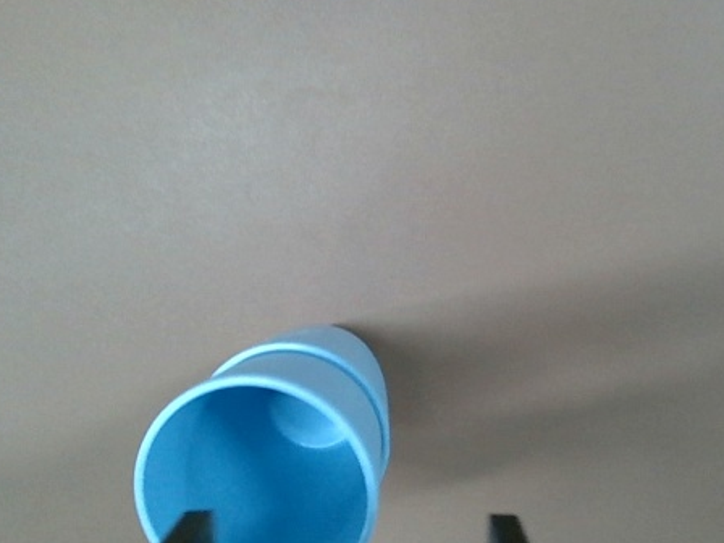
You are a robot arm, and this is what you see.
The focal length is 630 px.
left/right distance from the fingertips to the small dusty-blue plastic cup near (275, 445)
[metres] Something like 0.048 metres left.
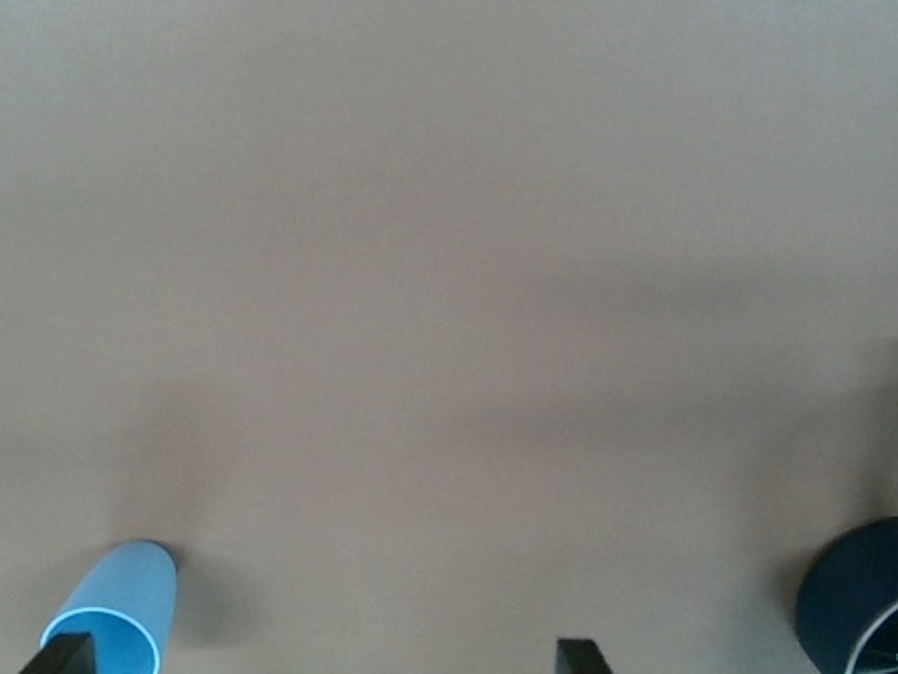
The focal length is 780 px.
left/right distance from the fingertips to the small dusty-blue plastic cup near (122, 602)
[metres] Something like 0.160 metres left.
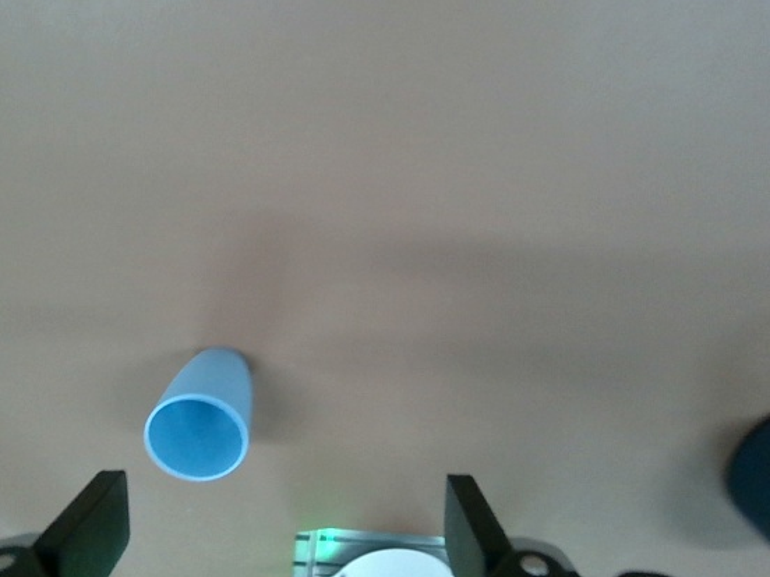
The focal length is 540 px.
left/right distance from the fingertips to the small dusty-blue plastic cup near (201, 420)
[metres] Something like 0.097 metres left.
